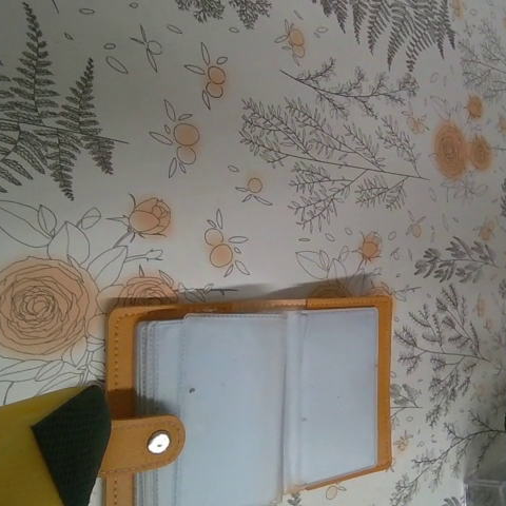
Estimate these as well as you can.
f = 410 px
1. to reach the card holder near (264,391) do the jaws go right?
No
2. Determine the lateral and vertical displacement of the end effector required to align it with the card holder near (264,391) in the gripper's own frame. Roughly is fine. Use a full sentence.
The alignment correction needed for the card holder near (264,391) in gripper coordinates is 2 cm left and 8 cm down.
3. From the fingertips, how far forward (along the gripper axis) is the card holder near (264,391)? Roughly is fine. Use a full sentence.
The gripper's remaining advance to be level with the card holder near (264,391) is 8 cm.
